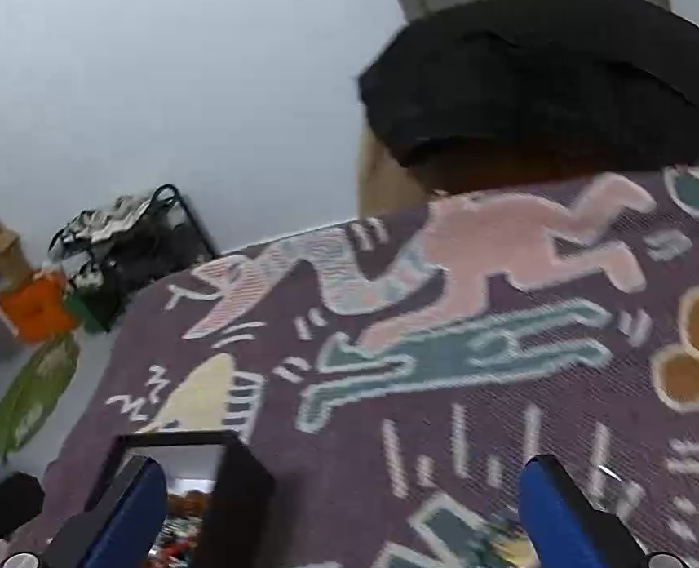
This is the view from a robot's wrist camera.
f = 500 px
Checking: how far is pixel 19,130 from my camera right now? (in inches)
69.7
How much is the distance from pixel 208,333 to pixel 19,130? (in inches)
77.2
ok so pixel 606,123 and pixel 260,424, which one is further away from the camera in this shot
pixel 606,123
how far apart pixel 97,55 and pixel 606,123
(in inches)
69.1
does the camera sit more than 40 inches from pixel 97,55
yes
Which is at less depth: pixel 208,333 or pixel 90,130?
pixel 208,333
